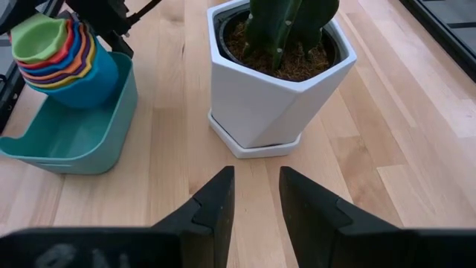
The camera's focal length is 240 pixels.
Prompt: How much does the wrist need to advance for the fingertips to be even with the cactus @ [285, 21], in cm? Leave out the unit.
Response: 10.0

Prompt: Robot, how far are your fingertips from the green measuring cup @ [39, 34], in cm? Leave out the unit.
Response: 27.7

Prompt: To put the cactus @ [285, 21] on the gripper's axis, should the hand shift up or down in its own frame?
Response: up

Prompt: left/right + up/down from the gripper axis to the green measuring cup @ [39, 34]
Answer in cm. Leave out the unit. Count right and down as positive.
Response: -21.3, -6.4

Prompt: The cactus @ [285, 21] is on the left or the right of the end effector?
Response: right

